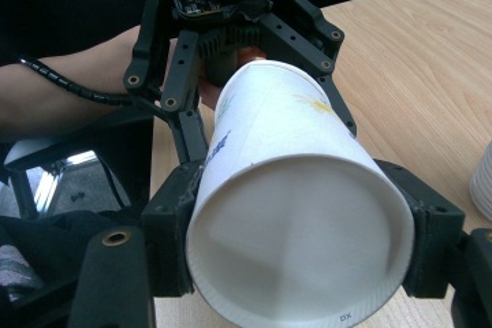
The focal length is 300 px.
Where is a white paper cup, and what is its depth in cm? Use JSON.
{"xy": [299, 235], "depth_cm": 7.3}
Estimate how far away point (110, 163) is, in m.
0.453
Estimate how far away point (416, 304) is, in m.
0.184
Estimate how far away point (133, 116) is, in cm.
40.4
